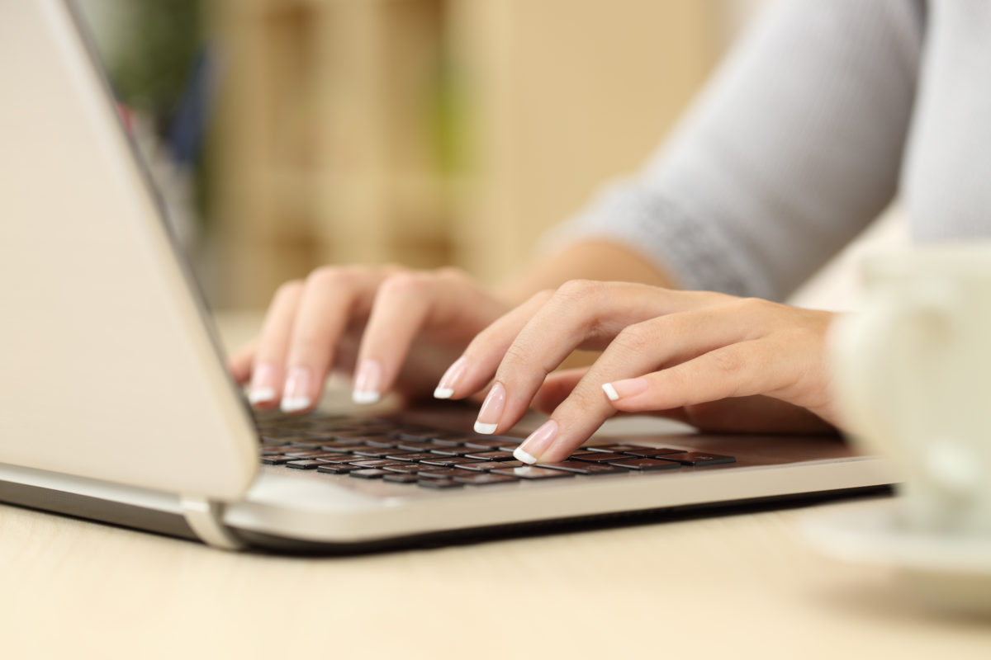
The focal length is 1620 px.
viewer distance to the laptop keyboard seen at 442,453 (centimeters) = 59
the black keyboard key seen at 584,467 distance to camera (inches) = 22
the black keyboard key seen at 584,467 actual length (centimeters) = 3
